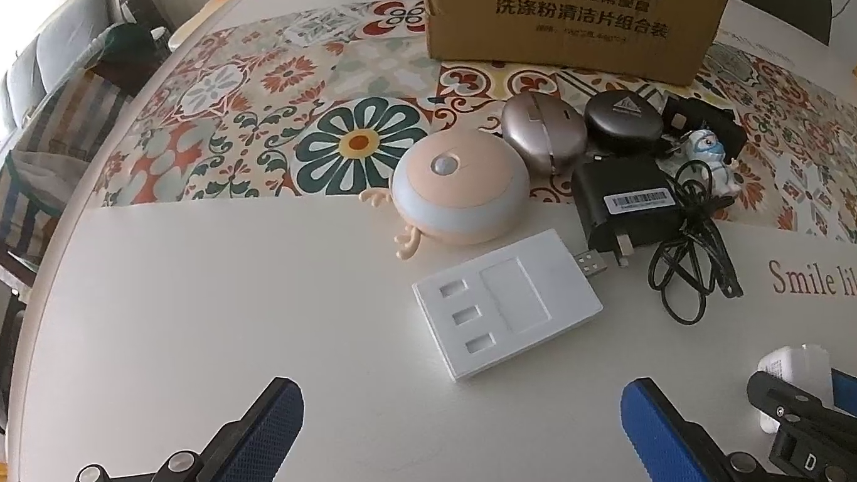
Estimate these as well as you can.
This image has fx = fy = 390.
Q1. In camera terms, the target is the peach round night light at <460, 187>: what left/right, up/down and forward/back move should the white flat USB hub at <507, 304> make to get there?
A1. left by 0.8 inches, up by 2.1 inches, forward by 0.4 inches

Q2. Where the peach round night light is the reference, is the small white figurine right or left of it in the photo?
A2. right

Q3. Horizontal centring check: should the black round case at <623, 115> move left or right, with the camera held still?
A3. left

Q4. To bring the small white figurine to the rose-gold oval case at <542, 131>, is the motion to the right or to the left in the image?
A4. left

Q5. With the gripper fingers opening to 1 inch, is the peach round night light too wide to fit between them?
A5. yes

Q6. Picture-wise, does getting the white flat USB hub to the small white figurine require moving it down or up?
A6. up

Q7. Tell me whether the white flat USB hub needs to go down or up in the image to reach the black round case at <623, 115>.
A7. up

